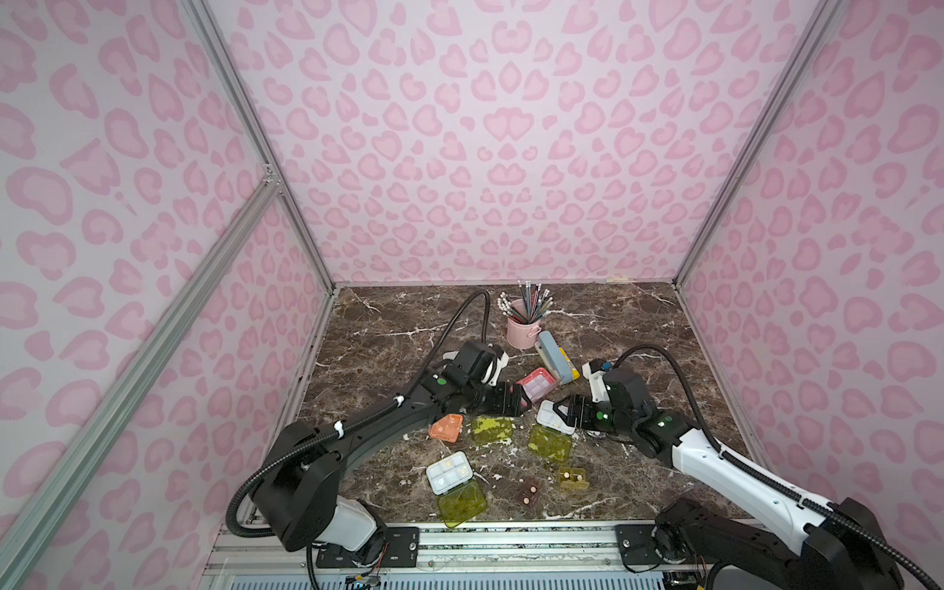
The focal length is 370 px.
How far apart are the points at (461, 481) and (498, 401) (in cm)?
23.9
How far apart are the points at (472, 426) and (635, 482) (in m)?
0.395
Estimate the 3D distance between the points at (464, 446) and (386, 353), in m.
0.359
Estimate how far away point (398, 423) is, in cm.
52.2
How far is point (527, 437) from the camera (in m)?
0.900
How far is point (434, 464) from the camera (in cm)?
85.1
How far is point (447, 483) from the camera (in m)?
0.826
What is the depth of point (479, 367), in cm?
66.3
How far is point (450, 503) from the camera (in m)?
0.810
